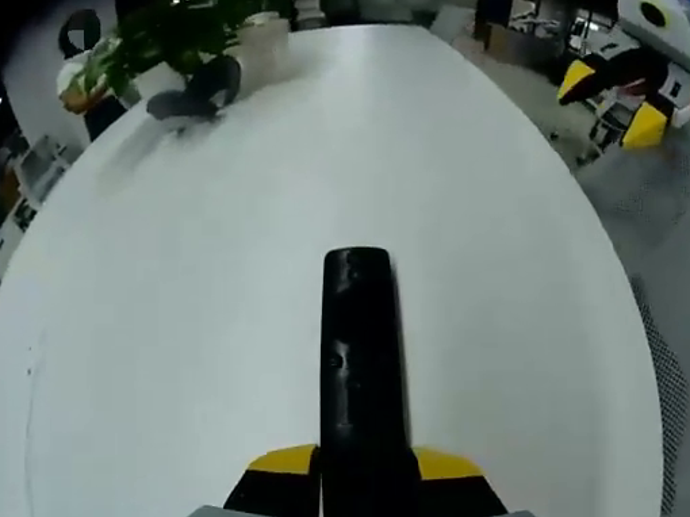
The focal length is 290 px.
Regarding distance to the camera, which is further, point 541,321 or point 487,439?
point 541,321

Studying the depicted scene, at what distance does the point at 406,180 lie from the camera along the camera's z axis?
0.760 feet

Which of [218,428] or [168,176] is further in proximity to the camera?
[168,176]

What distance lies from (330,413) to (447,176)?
209 millimetres

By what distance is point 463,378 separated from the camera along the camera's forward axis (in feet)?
0.445

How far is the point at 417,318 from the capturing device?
0.160 meters

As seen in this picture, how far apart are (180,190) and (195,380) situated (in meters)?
0.210

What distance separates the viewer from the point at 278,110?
13.79 inches

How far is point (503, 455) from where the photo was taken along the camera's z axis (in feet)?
0.349

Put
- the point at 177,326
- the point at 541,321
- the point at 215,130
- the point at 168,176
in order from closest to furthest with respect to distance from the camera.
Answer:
the point at 541,321 < the point at 177,326 < the point at 168,176 < the point at 215,130

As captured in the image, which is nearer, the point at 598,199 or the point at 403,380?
the point at 403,380

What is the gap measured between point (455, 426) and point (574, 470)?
3.46 inches

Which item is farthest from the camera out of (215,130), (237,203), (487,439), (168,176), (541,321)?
(215,130)

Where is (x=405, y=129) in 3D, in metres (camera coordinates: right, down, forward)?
(0.062, -0.143, 0.286)

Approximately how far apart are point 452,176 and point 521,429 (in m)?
0.204

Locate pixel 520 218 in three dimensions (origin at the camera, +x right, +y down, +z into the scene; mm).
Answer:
(140, -38, 200)

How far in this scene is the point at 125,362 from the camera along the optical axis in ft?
0.523

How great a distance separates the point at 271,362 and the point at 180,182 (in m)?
0.243

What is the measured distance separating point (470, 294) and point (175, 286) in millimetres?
211

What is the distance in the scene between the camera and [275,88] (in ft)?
1.366

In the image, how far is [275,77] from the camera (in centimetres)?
45.2

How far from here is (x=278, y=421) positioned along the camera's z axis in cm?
13.2

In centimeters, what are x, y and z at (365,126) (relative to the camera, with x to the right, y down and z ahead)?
(2.0, -14.8, 29.4)
